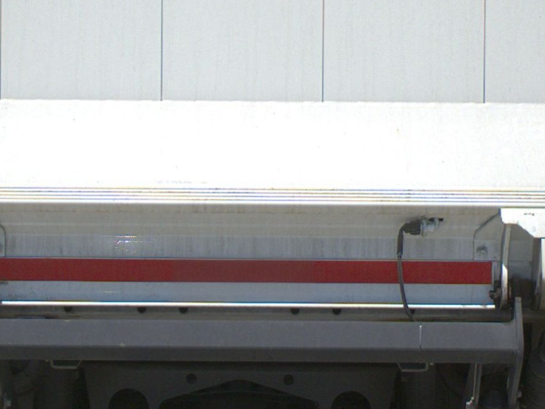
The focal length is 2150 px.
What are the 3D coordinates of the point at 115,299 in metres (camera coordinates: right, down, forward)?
(-0.34, 0.20, 4.64)

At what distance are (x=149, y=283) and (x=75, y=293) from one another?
166 millimetres

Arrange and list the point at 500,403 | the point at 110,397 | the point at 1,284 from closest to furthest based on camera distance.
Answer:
the point at 1,284 → the point at 110,397 → the point at 500,403

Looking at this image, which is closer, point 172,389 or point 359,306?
point 359,306

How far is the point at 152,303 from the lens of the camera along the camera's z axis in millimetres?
4688

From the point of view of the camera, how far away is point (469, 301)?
15.4 feet

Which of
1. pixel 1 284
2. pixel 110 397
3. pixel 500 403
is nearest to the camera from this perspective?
pixel 1 284

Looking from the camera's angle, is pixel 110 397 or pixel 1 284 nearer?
pixel 1 284

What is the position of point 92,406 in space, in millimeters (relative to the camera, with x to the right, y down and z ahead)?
(-442, 493, 5297)

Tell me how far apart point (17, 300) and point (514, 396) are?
2321 millimetres

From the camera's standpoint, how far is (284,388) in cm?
515

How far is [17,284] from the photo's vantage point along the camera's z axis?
464 cm

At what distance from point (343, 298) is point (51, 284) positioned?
63 cm

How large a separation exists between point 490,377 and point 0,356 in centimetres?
159

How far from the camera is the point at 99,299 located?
464cm

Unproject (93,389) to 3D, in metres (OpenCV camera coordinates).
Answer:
(-0.42, 0.43, 5.09)

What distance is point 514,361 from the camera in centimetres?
628

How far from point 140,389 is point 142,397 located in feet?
0.06

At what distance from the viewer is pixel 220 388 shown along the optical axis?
515 cm

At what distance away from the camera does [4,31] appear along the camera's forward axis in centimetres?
485

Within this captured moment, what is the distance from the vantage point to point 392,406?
6.30 metres

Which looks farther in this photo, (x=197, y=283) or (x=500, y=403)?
(x=500, y=403)

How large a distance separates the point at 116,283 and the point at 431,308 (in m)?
0.69
